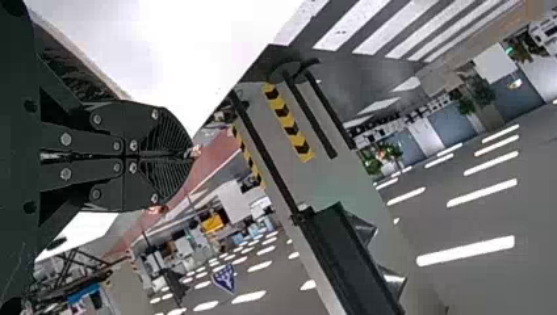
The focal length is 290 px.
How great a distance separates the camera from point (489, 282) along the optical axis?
2800 millimetres

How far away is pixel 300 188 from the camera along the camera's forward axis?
2625mm

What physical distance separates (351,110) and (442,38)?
2.251 m

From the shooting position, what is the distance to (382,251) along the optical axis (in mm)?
2576

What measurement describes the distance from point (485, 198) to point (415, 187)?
4009mm

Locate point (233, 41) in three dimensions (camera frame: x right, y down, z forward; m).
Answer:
(-0.074, -0.188, 0.463)

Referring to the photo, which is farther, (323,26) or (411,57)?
(411,57)

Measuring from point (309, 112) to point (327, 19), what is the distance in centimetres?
71.4

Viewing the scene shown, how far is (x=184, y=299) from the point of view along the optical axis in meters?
9.727

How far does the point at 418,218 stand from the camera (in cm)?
597.2

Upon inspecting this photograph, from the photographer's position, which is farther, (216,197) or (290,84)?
(216,197)

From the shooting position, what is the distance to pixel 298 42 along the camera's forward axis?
2.190 metres

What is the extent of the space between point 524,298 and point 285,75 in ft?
9.098

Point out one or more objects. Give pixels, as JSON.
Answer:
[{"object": "bag", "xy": [72, 64]}]

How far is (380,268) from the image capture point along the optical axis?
169.3cm

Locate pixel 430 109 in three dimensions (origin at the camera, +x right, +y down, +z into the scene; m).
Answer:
(7.288, -2.248, 13.633)

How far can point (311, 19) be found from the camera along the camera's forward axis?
1.970 metres

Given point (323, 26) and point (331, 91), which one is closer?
point (323, 26)
